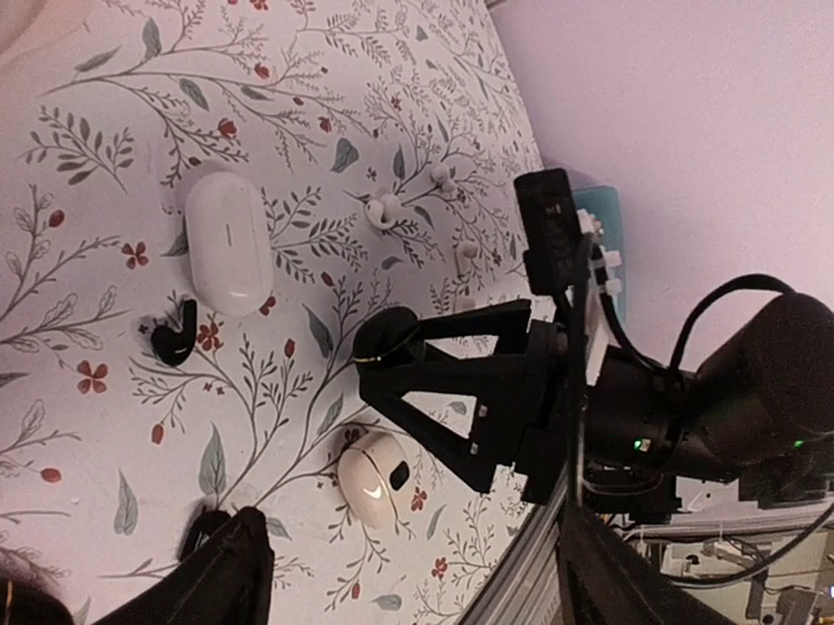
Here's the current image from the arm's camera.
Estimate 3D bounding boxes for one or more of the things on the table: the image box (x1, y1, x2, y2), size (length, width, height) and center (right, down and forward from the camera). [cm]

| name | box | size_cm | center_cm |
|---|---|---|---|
| white computer mouse | [185, 171, 272, 316] | [6.3, 3.3, 2.4] | [-8.7, -2.9, 18.5] |

